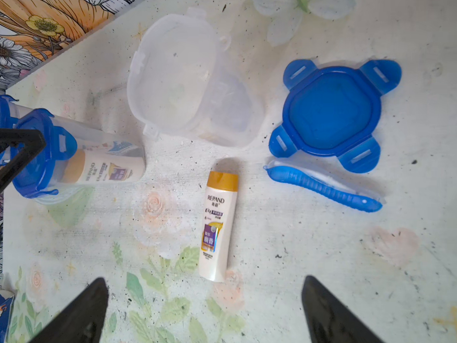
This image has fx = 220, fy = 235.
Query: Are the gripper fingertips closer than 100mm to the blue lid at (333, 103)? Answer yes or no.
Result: no
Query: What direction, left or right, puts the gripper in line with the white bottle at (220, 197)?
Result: right
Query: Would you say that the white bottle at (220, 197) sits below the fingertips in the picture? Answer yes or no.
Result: no
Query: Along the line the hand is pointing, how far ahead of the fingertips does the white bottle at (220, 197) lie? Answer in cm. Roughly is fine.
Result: approx. 15cm
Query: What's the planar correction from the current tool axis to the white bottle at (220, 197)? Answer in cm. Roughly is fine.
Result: right: 2cm; down: 6cm
